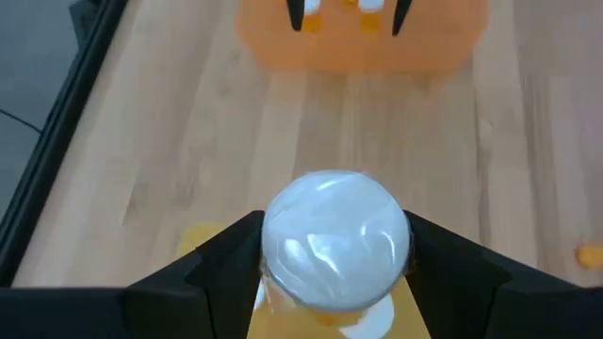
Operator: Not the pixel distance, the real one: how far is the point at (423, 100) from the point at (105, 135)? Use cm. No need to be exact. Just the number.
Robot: 39
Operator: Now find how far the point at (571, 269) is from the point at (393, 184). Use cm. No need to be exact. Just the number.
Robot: 17
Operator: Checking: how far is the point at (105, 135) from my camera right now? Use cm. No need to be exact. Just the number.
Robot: 39
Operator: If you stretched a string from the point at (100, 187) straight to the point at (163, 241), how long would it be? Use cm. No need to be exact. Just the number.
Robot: 11
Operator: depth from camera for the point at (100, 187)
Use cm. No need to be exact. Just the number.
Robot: 36
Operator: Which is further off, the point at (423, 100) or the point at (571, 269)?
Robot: point at (423, 100)
